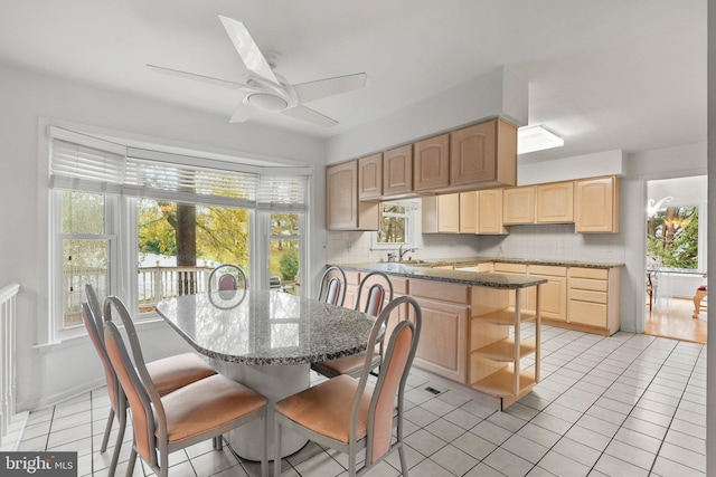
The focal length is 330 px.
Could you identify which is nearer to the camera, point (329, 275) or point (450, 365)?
point (450, 365)

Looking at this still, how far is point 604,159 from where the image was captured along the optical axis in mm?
4531

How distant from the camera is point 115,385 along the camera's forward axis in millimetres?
1580

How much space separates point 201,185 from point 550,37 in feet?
10.7

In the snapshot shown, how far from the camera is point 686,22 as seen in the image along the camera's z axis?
6.08 ft

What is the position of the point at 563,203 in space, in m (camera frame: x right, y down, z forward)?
(3.07, -0.52, 4.97)

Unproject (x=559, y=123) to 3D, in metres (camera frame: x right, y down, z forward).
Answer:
(2.09, -1.19, 3.44)

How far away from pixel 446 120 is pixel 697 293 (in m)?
5.78

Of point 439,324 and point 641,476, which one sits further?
point 439,324

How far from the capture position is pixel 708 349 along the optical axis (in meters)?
1.08

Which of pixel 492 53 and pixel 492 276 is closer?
pixel 492 53

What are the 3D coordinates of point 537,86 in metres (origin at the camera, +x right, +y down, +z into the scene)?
(1.42, -1.20, 2.63)

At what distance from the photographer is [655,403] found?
8.37 ft

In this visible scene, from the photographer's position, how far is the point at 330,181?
414 cm

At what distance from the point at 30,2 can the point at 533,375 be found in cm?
409

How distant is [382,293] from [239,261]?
6.89ft

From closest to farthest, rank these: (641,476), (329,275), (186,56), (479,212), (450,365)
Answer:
(641,476), (186,56), (450,365), (329,275), (479,212)

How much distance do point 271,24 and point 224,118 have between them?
1.73 m

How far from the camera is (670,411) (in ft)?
7.98

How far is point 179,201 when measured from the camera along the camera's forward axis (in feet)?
11.0

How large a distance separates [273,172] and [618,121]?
3700 millimetres

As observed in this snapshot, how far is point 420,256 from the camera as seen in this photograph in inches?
204

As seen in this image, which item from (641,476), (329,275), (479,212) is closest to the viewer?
(641,476)
